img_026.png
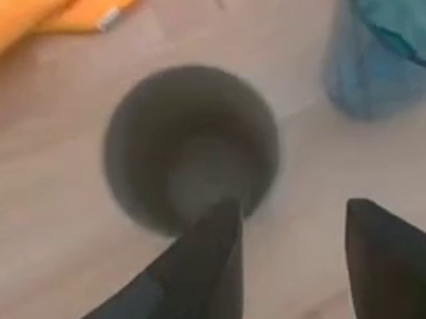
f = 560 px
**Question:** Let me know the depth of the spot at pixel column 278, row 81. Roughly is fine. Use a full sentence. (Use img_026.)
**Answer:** From the lens, the spot at pixel column 278, row 81 is about 378 mm away.

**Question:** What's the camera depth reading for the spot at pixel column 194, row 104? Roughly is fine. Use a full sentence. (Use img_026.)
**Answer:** The scene depth at the spot at pixel column 194, row 104 is 262 mm.

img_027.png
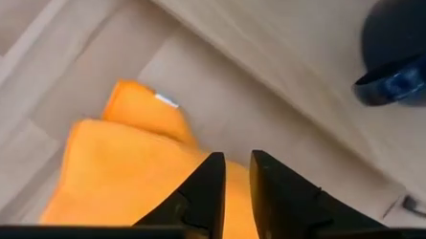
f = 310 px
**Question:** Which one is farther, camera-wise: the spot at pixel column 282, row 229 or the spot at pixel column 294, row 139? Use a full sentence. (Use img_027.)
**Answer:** Measured from the camera, the farther of the spot at pixel column 282, row 229 and the spot at pixel column 294, row 139 is the spot at pixel column 294, row 139.

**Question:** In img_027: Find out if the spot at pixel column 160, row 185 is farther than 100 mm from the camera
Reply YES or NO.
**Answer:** YES

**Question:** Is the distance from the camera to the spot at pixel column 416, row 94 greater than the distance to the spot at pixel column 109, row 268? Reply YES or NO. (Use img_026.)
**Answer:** NO

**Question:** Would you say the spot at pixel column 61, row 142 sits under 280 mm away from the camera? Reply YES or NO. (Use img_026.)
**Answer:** NO

